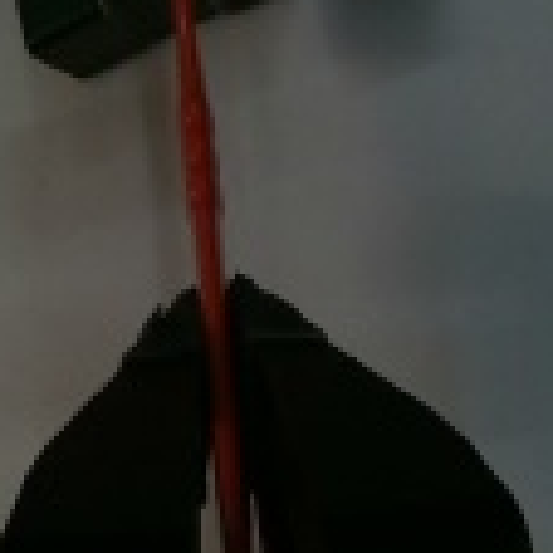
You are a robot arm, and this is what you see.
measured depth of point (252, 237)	21.2 centimeters
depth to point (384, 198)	20.6 centimeters
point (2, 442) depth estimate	22.5 centimeters
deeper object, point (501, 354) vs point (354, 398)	point (501, 354)
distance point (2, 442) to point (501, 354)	14.3 centimeters
